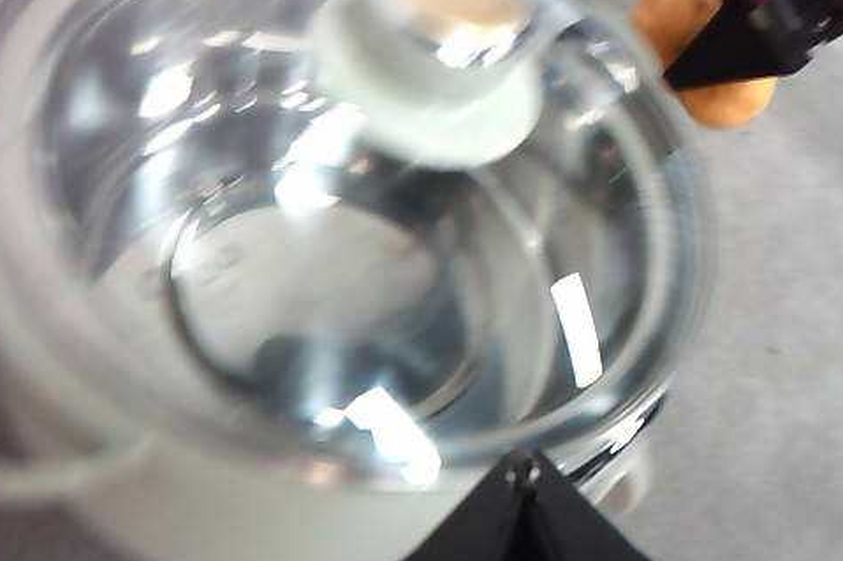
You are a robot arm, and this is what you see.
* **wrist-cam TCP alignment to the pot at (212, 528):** 9.0cm to the left; 6.7cm down
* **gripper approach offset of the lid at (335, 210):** 25.6cm
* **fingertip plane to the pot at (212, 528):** 8.0cm
